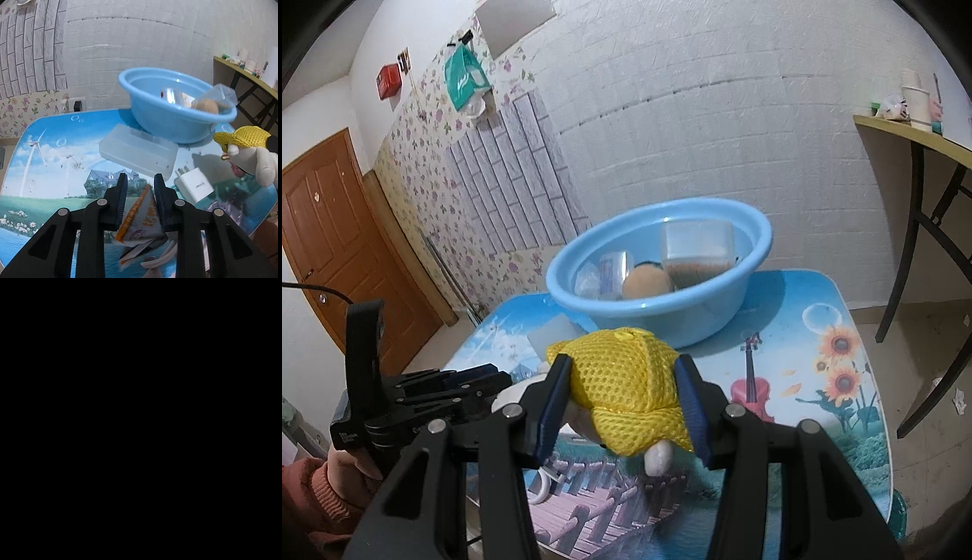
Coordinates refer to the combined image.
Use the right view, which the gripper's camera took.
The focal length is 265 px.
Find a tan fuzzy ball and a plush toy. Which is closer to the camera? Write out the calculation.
Tan fuzzy ball: pixel (647, 282), depth ≈ 21.2 cm
Plush toy: pixel (627, 387), depth ≈ 10.9 cm
Depths: 10.9 < 21.2
Closer to the camera: plush toy
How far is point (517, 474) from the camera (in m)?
0.052
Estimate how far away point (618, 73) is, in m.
0.546
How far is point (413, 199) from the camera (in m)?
1.188
